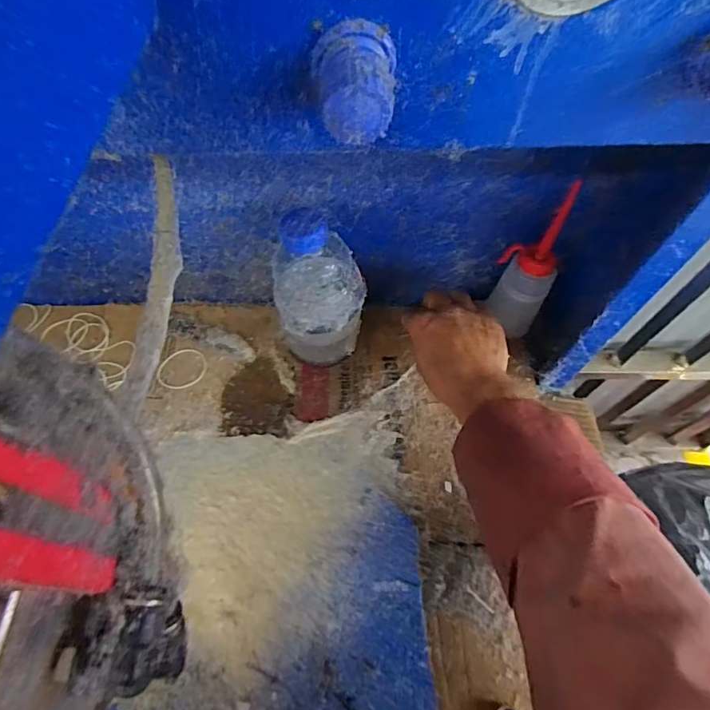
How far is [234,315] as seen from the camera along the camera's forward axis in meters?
0.527

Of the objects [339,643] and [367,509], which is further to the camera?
[367,509]

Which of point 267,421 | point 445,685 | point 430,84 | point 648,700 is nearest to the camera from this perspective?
point 430,84

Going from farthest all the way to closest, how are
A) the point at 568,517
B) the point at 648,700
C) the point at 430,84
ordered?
1. the point at 568,517
2. the point at 648,700
3. the point at 430,84

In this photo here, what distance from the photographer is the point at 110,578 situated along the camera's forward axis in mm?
144

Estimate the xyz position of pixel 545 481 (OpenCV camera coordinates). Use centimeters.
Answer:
(11.5, 7.4, 31.2)

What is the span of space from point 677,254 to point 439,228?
0.186 metres

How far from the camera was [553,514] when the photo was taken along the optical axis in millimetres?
302

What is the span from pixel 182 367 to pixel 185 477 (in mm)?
118

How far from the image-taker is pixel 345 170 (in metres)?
0.370

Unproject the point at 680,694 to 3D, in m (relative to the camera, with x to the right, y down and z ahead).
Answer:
(0.137, 0.141, 0.236)

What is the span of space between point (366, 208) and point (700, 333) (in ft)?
1.843

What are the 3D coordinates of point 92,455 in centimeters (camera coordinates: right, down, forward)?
(-7.5, 2.7, 13.0)

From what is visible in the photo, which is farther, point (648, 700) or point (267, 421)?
point (267, 421)

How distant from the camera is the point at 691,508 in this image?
651mm

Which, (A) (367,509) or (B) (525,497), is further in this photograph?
(A) (367,509)

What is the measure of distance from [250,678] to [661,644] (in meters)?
0.279

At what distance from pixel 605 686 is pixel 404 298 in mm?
356

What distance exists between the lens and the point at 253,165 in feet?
1.185

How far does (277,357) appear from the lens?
19.89 inches

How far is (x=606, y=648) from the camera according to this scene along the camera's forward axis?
26.1cm

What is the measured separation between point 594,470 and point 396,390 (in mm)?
212

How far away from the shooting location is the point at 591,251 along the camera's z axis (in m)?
0.432
